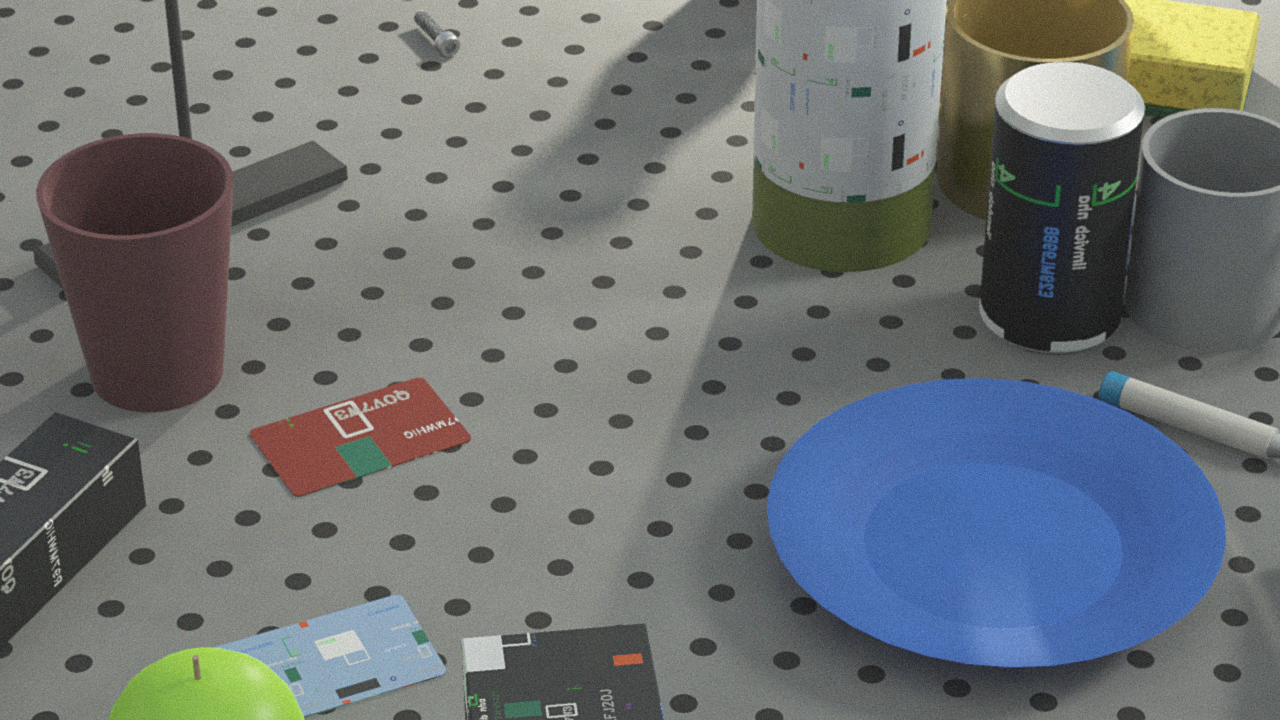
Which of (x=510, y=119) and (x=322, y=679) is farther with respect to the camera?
(x=510, y=119)

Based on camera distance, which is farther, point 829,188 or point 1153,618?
point 829,188

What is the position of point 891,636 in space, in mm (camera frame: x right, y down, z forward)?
(101, 110, 1208)

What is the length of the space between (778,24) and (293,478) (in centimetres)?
30.6

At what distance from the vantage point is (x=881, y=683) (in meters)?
1.213

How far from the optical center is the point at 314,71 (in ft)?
5.255

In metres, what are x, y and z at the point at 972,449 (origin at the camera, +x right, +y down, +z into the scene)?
(0.146, 0.039, 1.326)

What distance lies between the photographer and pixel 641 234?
147.6 cm

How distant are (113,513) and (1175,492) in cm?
45.2

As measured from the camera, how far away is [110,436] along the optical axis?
128.4 cm

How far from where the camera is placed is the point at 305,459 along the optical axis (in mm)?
1331

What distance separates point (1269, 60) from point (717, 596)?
531mm

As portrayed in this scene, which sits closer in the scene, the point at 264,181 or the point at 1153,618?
the point at 1153,618

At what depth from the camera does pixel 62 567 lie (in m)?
1.256

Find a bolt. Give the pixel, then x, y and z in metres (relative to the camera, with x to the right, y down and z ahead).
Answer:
(438, 35), at (-0.107, -0.173, 1.610)

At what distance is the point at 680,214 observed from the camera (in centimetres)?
149.0

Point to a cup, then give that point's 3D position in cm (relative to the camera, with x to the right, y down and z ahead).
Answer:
[144, 281], at (-21.4, -3.4, 130.7)

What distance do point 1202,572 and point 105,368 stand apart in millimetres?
489

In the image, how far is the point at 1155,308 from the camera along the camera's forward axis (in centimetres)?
139.7
